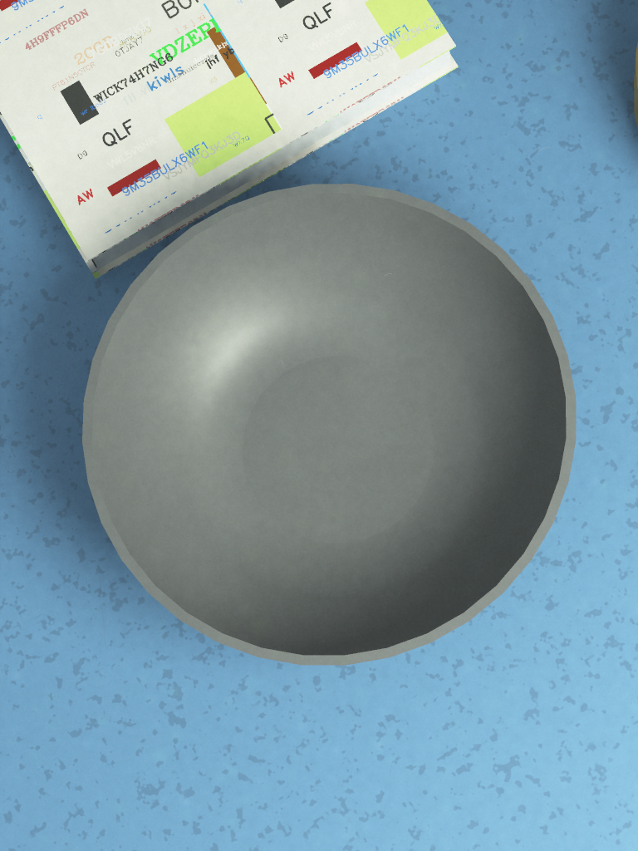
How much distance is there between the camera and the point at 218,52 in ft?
2.817

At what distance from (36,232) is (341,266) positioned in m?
0.104

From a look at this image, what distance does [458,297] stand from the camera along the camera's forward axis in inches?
32.75

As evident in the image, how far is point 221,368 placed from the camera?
33.29 inches

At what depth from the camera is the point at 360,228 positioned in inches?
32.71

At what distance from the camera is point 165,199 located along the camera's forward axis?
849 mm

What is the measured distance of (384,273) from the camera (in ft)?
2.754

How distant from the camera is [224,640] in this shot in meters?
0.790

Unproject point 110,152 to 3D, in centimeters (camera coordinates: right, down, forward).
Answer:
(-6.6, -8.7, 85.4)

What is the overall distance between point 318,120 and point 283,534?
132mm

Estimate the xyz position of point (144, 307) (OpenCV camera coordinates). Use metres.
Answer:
(-0.054, -0.036, 0.823)

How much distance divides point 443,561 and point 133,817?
0.124m

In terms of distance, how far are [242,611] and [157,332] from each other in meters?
0.091

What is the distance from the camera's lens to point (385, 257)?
0.836 m

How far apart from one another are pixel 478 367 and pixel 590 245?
57mm

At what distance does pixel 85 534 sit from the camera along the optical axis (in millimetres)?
845

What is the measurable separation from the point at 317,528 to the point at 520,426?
2.80 inches

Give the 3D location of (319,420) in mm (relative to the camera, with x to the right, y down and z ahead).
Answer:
(0, -2, 843)
